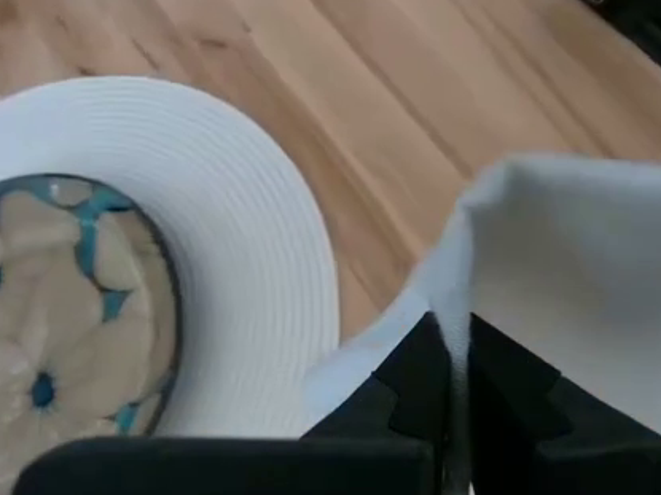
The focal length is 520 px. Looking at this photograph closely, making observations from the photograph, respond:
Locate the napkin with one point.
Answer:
(453, 309)

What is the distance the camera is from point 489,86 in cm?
31.5

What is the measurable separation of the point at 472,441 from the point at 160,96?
1.143 ft

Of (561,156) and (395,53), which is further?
(395,53)

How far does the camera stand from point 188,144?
355 mm

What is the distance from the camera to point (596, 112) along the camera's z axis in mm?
292

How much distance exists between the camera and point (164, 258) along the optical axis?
1.015ft

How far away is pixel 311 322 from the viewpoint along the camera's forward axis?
0.972 ft

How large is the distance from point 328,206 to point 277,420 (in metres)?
0.126

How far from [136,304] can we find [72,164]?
12.4 cm

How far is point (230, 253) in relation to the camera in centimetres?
32.2

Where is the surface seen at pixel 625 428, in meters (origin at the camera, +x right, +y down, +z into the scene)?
(0.034, 0.021, 0.056)

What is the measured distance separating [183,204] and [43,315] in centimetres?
10.3

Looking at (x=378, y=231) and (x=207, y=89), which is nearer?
(x=378, y=231)

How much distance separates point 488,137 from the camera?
305mm

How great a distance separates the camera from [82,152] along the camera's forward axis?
374mm

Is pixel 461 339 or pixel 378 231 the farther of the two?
pixel 378 231

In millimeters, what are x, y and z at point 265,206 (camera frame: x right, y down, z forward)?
(-39, -25, 326)
